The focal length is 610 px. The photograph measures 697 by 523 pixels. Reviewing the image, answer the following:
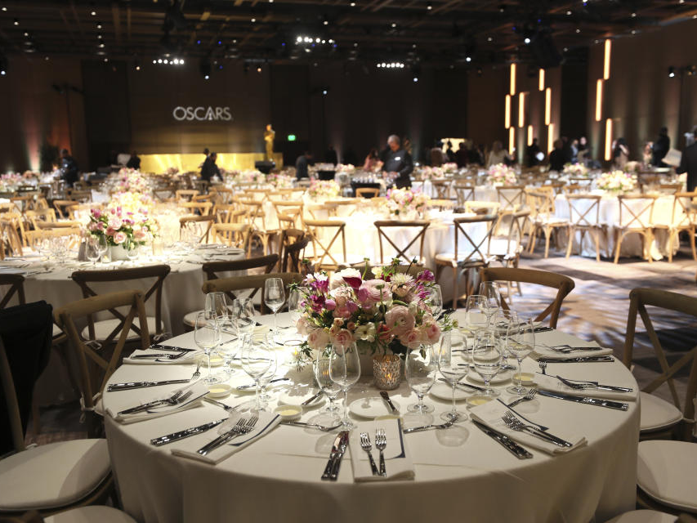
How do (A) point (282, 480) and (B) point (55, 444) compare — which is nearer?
(A) point (282, 480)

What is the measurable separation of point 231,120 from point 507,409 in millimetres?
22358

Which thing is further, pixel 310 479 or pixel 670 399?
pixel 670 399

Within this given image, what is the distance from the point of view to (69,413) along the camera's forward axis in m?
3.98

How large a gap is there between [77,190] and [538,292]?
30.3 ft

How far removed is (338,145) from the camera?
24.1 meters

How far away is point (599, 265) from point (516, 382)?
7.22 metres

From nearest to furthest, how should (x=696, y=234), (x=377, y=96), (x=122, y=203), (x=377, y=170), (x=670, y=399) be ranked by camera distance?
1. (x=670, y=399)
2. (x=122, y=203)
3. (x=696, y=234)
4. (x=377, y=170)
5. (x=377, y=96)

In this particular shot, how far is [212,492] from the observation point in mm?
1538

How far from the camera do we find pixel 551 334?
2.64m

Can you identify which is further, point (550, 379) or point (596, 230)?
point (596, 230)

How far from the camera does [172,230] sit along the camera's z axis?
5.23 meters

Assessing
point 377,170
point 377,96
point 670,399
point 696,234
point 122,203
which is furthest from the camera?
point 377,96

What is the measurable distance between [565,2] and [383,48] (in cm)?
727

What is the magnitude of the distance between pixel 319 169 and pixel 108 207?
38.3 ft

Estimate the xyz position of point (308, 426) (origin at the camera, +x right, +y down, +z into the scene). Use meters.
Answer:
(-0.12, 0.48, 1.77)

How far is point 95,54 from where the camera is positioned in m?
17.9

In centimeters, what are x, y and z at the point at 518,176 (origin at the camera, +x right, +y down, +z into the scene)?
(380, -189, 1371)

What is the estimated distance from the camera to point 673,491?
1971 millimetres

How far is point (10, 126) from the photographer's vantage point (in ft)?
61.3

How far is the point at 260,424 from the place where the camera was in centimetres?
177

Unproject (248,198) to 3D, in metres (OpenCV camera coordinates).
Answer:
(-1.78, -1.12, 10.88)

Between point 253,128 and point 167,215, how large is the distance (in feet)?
58.8
